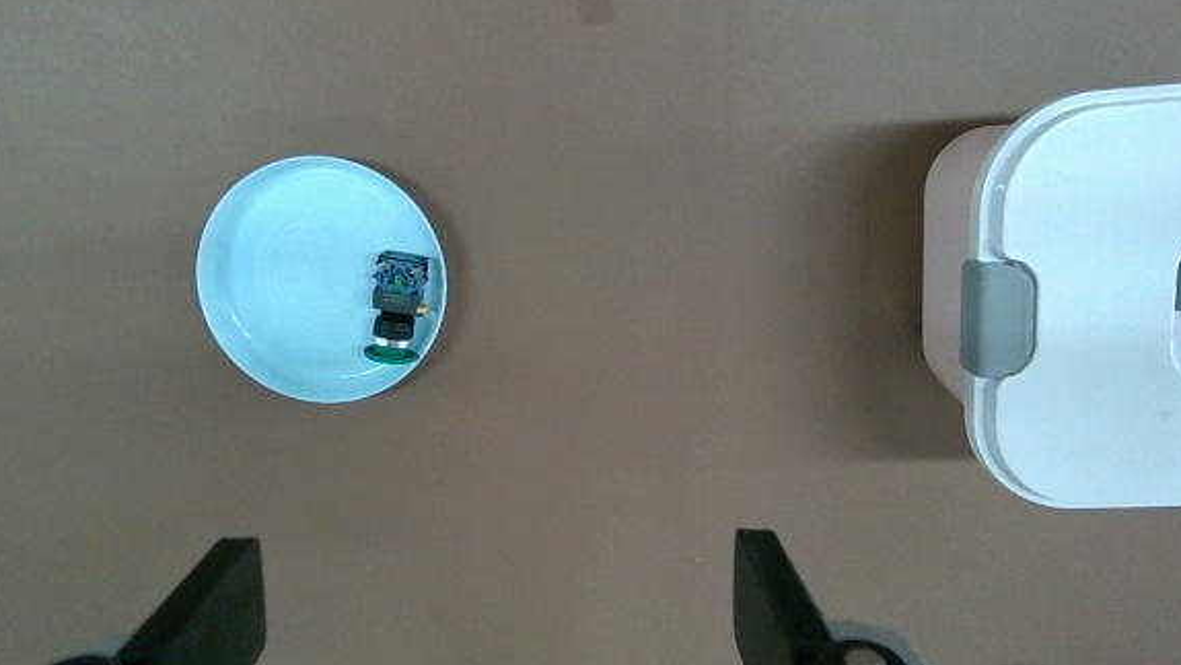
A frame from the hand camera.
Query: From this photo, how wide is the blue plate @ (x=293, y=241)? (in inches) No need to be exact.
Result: Around 7 in across.
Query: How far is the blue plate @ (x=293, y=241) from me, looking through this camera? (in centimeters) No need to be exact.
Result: About 59 cm.
